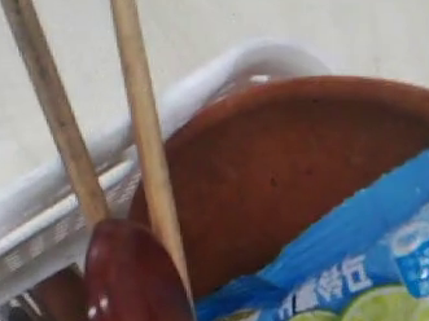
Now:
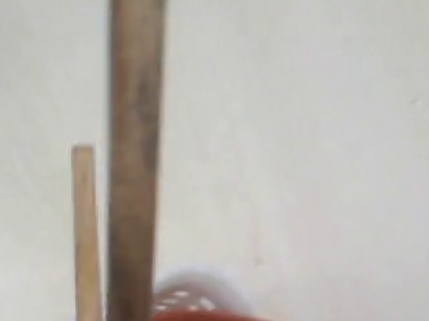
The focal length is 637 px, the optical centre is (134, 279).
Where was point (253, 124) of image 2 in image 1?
out of view
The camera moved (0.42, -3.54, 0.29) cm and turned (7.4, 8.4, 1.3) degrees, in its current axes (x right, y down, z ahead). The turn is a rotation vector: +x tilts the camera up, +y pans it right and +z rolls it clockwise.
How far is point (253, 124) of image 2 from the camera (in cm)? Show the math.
Match in image 1: out of view, so can't triangulate
Depth by eye ≈ 28.0 cm
